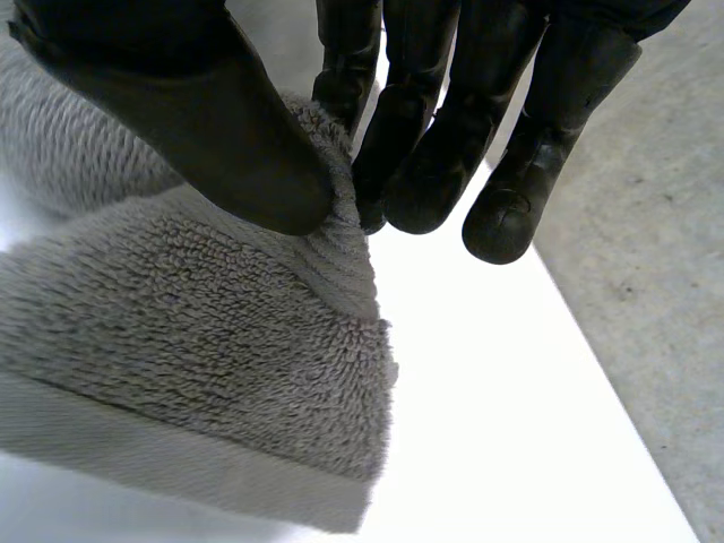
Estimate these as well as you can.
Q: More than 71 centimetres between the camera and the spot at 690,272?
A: No
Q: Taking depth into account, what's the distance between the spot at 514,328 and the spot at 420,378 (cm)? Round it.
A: 17 centimetres
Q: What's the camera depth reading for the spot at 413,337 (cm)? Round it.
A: 40 centimetres
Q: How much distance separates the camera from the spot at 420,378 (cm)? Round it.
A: 39 centimetres
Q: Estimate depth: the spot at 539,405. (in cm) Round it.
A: 47 centimetres
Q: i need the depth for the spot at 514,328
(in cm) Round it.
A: 51 centimetres
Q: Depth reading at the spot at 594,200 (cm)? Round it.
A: 58 centimetres
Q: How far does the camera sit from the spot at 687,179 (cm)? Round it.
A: 51 centimetres
